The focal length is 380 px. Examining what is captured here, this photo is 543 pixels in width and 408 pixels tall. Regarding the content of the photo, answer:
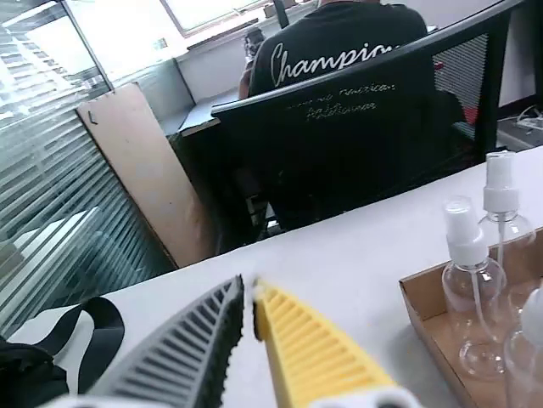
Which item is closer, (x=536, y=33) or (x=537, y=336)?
(x=537, y=336)

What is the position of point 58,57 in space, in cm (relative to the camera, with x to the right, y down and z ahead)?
(-59.0, -41.0, 106.2)

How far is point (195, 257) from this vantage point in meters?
1.37

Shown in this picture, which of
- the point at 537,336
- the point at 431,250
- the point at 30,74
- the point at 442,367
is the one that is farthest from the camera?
the point at 30,74

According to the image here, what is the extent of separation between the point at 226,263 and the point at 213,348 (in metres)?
0.45

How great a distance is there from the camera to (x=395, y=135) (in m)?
0.67

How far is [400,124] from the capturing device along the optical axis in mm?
657

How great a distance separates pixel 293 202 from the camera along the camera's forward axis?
777mm

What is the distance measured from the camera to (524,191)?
42.7 centimetres

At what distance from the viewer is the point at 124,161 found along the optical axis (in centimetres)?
113.8

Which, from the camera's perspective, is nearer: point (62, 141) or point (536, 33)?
point (62, 141)

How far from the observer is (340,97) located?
2.010 ft

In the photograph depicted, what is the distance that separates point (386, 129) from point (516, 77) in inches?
69.14

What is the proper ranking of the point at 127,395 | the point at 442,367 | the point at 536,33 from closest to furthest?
the point at 127,395 < the point at 442,367 < the point at 536,33

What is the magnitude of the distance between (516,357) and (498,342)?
9.1cm

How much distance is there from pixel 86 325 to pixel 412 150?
597mm

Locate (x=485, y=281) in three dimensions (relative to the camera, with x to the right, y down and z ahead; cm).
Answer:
(13.8, 4.9, 24.8)

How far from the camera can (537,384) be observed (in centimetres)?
19.7

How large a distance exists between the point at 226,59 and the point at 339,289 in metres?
1.76

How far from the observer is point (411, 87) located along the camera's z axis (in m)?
0.61

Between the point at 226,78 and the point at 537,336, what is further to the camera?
the point at 226,78

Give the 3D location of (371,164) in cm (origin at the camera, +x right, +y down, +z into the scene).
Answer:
(18.2, -7.6, 70.4)

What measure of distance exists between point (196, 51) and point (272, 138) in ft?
4.82
